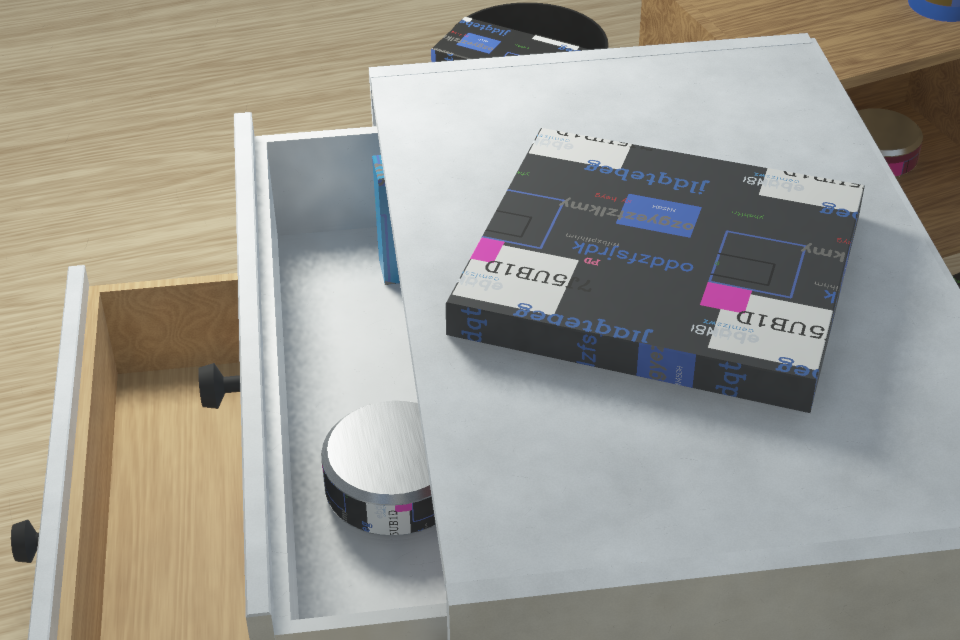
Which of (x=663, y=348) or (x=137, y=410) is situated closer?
(x=663, y=348)

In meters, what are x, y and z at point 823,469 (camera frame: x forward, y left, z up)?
(0.781, -0.173, -0.075)

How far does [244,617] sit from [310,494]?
13.0 centimetres

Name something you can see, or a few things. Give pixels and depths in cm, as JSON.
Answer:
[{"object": "box", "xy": [663, 267], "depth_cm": 86.6}]

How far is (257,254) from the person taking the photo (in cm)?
94.9

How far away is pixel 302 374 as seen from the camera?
100.8cm

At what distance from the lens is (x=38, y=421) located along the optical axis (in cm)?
134.0

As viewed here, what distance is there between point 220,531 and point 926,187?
854 mm

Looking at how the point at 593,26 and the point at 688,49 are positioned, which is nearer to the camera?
the point at 688,49

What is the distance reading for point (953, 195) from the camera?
1557 millimetres

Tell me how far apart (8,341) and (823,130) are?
78.6cm

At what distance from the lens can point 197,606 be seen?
3.330 feet

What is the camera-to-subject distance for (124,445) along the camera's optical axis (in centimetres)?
112.8

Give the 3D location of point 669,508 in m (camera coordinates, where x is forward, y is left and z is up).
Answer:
(0.762, -0.093, -0.093)

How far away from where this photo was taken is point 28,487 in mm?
1281

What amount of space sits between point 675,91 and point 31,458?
63.3 cm

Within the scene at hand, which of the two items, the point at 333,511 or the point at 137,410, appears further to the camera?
the point at 137,410

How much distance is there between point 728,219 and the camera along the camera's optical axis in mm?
899
